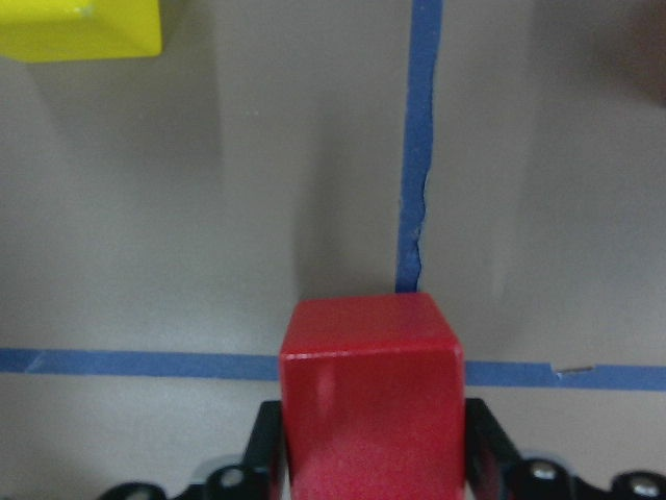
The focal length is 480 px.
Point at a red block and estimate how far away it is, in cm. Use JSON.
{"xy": [370, 365], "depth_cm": 12.7}
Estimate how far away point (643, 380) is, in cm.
18.0
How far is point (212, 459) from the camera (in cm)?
18.9
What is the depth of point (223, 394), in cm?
18.4
